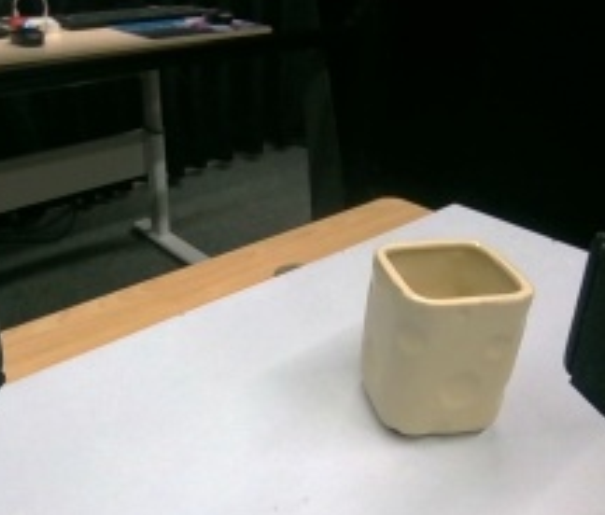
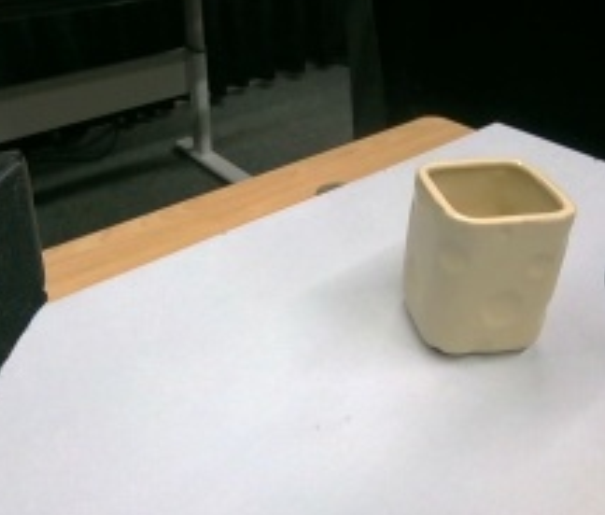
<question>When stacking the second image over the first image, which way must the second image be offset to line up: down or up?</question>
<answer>down</answer>
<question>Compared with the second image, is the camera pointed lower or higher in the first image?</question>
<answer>higher</answer>
